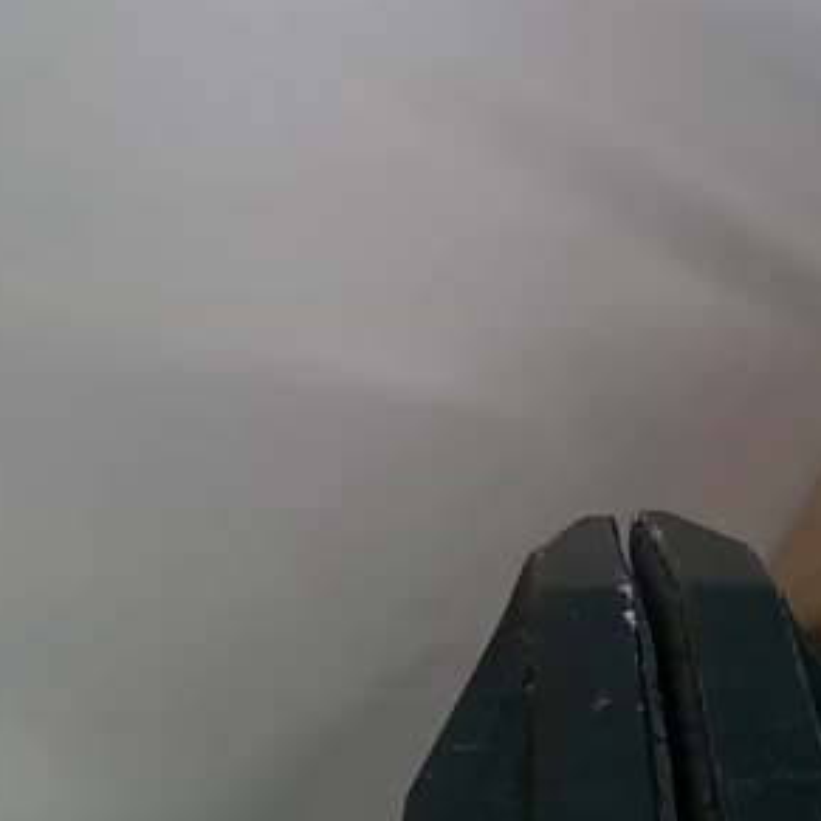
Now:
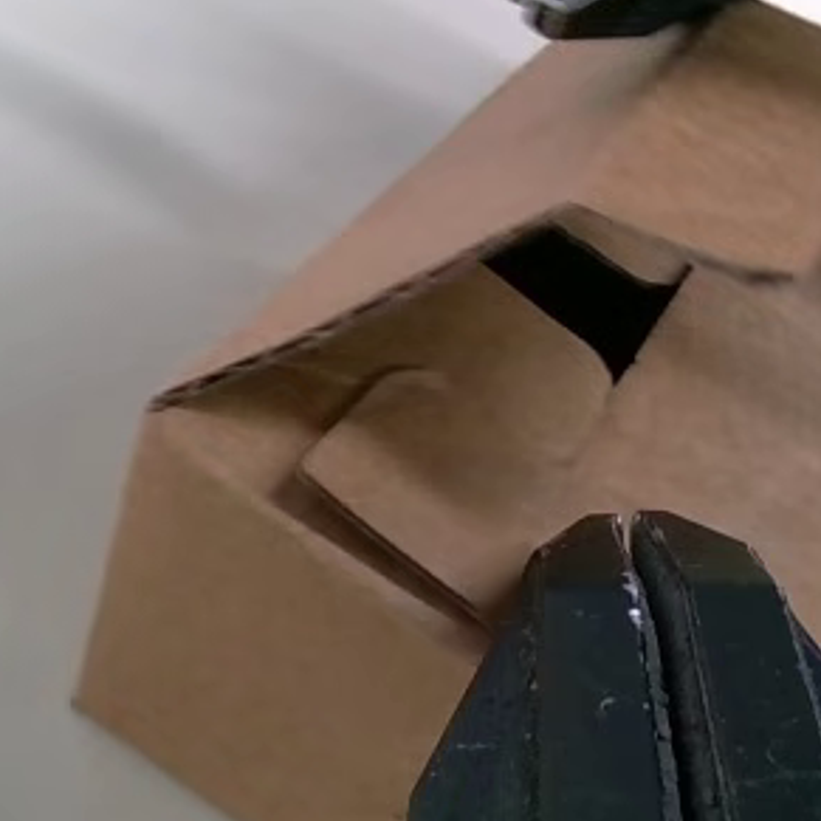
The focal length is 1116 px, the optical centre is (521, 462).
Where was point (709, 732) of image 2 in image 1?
on the gripper
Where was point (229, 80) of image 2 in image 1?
[606, 17]
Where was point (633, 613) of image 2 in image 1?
on the gripper
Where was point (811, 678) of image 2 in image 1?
on the gripper
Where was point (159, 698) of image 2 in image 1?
hidden
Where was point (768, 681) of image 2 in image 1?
on the gripper
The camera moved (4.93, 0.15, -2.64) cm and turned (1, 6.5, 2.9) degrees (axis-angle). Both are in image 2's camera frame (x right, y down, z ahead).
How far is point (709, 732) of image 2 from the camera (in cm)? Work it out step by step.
In image 1: it moves with the camera, so can't triangulate
Depth by eye ≈ 6.5 cm
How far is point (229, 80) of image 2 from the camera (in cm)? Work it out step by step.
In image 1: (606, 17)
Lens distortion: small
Without the rotation = (606, 17) rotated by (-1, -6.5, -2.9) degrees = (457, 39)
Parallax in x = 457 − 229 = 228 px
Pixels from centre = 457 − 521 = -64 px
Depth = (focal length × move right − pixels from centre × move ahead) / parallax = (1116 × 4.93 − (-64) × (-2.64)) / 228 = (5501.88 − 168.96) / 228 = 5332.92 / 228 = 23.4 cm
